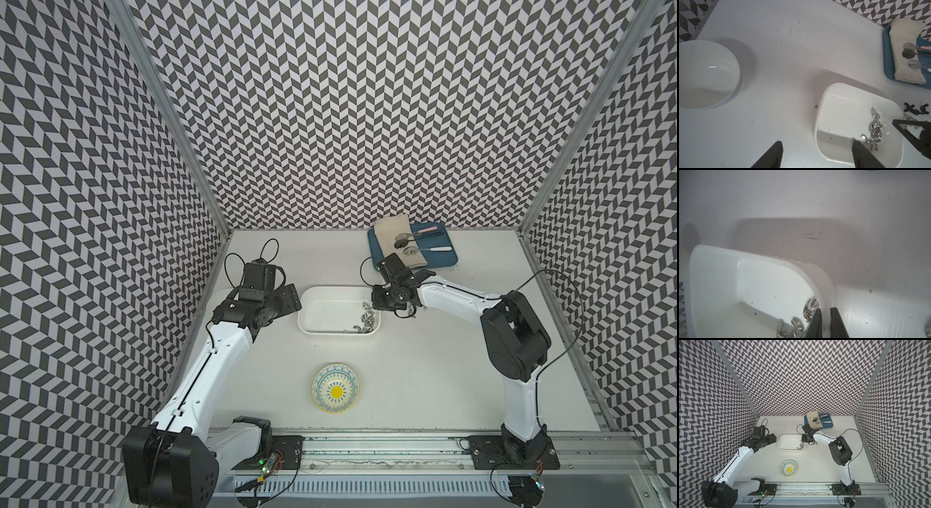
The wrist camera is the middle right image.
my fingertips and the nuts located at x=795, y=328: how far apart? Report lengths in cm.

I estimate 10cm.

